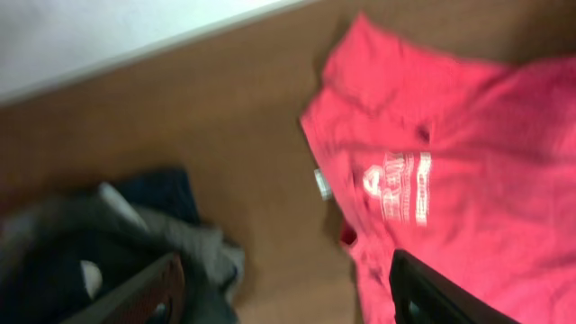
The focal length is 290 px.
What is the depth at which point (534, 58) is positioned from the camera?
16.93 inches

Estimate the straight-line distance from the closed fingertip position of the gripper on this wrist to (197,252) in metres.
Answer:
0.33

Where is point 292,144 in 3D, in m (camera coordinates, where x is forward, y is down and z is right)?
(0.437, -0.027, 0.004)

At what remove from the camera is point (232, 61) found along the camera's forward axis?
46.1cm

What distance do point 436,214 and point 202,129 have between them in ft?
1.19

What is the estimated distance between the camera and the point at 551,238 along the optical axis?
389 millimetres

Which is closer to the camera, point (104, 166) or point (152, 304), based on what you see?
point (152, 304)

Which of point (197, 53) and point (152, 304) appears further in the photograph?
point (197, 53)

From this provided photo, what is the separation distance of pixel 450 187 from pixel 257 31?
0.37 meters

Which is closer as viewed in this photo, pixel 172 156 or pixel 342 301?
pixel 342 301

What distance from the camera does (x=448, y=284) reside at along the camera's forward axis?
0.228ft

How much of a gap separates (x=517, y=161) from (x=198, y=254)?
459 mm

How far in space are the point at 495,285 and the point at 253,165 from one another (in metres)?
0.37

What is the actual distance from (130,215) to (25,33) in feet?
0.88

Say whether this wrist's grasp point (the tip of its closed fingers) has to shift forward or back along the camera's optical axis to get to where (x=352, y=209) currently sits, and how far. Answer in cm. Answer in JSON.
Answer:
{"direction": "forward", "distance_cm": 31.1}

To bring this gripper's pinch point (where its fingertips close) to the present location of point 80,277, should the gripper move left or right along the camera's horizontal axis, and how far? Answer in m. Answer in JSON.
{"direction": "left", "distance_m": 0.230}

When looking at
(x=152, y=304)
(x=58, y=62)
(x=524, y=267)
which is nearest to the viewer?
(x=152, y=304)

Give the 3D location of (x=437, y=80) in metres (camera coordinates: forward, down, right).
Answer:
(0.430, -0.121, 0.220)

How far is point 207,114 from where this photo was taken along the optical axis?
45.3 cm

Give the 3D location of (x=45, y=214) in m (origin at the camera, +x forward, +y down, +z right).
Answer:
(0.376, 0.068, -0.317)

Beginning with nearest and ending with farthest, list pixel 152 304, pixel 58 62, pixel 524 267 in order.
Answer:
pixel 152 304, pixel 524 267, pixel 58 62

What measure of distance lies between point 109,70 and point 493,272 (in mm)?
649

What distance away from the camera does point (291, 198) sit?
1.400ft

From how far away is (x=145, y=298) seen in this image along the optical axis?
0.07m

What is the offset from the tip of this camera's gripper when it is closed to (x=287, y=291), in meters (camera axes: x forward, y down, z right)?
(0.315, 0.147, -0.001)

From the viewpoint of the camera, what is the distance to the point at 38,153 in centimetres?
46.3

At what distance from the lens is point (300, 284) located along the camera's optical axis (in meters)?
0.41
